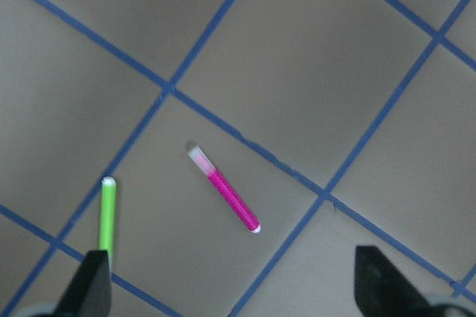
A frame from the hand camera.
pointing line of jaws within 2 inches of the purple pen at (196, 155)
yes

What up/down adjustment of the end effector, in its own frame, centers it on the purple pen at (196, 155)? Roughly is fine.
down: 0.03 metres

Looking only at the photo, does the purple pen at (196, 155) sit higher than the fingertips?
yes

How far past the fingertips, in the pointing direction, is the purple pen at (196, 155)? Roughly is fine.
0.32 metres

